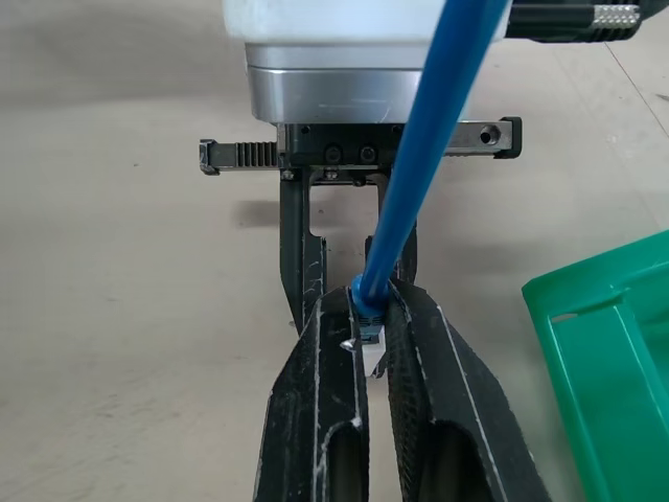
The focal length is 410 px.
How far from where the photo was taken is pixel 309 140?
12.1cm

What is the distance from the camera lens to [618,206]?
0.192m

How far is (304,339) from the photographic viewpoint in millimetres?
74

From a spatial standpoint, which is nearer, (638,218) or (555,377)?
(555,377)

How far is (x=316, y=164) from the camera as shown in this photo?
12.4 centimetres

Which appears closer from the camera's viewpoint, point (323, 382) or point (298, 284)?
point (323, 382)

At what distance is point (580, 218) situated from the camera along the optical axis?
18.6 centimetres

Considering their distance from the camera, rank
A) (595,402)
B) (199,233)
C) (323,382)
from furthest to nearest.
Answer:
(199,233)
(595,402)
(323,382)

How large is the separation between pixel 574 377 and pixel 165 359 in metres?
0.135

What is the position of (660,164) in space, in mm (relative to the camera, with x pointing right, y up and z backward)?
(169, 45, -206)

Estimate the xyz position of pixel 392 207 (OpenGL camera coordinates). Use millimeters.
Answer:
(10, 7, -66)

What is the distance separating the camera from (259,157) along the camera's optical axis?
0.145 m

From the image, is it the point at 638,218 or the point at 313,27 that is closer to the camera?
the point at 313,27

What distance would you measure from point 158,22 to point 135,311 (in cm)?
17.2

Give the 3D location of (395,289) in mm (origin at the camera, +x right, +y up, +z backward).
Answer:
(14, -8, -86)

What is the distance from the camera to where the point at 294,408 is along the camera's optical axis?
0.202ft

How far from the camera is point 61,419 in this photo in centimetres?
13.2

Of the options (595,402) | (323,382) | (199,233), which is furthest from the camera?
(199,233)

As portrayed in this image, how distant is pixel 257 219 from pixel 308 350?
108 millimetres

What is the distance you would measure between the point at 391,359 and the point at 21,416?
126 millimetres

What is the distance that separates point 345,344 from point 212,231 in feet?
0.365

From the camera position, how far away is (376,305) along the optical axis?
0.291 ft

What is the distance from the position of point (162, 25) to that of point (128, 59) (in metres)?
0.032
